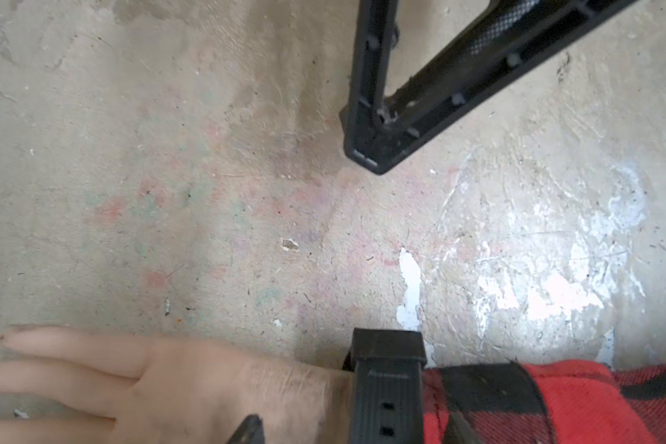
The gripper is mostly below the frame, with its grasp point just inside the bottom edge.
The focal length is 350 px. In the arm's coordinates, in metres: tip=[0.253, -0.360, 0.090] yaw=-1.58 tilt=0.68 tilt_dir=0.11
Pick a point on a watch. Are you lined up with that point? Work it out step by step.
Watch: pixel (383, 434)
Spot straight below the gripper: (359, 426)
Error right in the image: about 0.007 m
Error up in the image: about -0.002 m
Image right, in the arm's axes = (cos(yaw), sin(yaw)) = (cos(-1.58), sin(-1.58)) = (-0.009, -1.000)
Image up, in the arm's axes = (-sin(yaw), cos(yaw)) = (1.000, -0.009)
Move = error right * image right + error up * image up = 0.007 * (-0.009, -1.000) + (-0.002) * (1.000, -0.009) = (-0.002, -0.007) m
Goal = tip + move = (0.253, -0.360) + (-0.002, -0.007) = (0.251, -0.367) m
Length of the move = sqrt((-0.002)^2 + (-0.007)^2) = 0.007 m
Lined up (within 0.02 m)? 0.007 < 0.02, so yes
